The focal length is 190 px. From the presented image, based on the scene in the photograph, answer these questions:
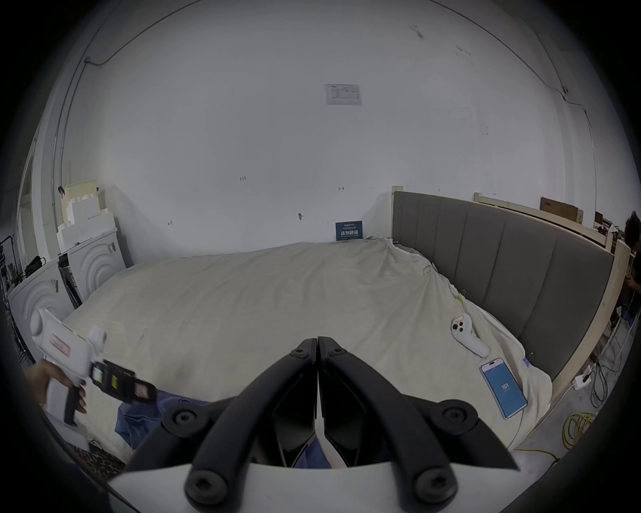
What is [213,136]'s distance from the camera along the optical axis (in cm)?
93.3

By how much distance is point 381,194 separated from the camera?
1154 mm

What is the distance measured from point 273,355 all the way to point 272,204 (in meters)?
0.938

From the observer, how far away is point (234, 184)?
106.4cm

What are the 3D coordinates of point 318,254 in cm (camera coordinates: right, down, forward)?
(-1.0, -1.2, 96.9)

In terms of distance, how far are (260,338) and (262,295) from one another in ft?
0.691

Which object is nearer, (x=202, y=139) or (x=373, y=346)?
(x=373, y=346)

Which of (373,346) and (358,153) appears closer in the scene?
(373,346)

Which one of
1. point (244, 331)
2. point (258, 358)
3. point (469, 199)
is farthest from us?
point (469, 199)

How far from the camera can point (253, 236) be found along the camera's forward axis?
1.188 metres

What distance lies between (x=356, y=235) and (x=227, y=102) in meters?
1.258

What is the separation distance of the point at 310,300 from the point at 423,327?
1.146 feet

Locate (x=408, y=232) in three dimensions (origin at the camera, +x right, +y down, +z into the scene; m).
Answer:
(0.450, -0.126, 0.908)

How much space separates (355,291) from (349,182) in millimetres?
767

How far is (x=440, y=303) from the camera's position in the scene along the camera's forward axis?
485 millimetres

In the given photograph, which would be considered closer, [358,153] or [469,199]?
[358,153]

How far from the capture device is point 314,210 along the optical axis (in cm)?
116.5

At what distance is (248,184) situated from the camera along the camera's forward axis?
42.24 inches

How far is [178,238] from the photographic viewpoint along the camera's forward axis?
114.2 centimetres

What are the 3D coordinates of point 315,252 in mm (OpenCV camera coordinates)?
(-30, -22, 1007)

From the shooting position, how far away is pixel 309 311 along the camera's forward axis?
1.795 ft

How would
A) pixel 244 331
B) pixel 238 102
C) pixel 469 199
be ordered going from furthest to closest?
pixel 469 199 > pixel 238 102 > pixel 244 331

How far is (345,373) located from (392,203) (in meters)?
1.176
